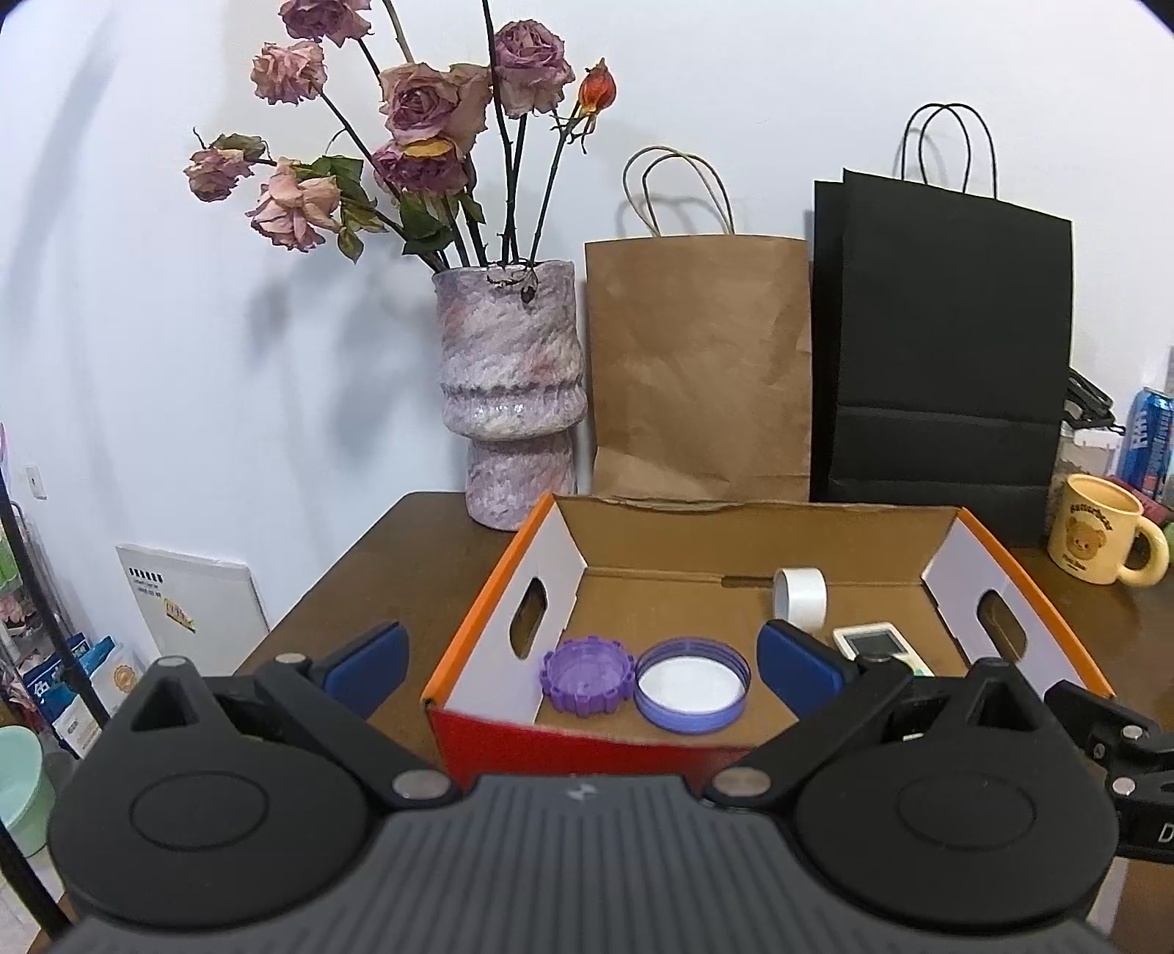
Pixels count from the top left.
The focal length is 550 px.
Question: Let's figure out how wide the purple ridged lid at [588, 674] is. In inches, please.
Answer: 2.1

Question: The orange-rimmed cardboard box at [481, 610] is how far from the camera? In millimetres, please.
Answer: 273

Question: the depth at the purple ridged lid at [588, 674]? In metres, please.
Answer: 0.298

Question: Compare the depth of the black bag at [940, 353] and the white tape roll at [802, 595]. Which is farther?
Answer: black bag

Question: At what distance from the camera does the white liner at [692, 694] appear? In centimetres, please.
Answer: 29.3

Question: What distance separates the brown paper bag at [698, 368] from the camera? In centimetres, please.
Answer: 47.3

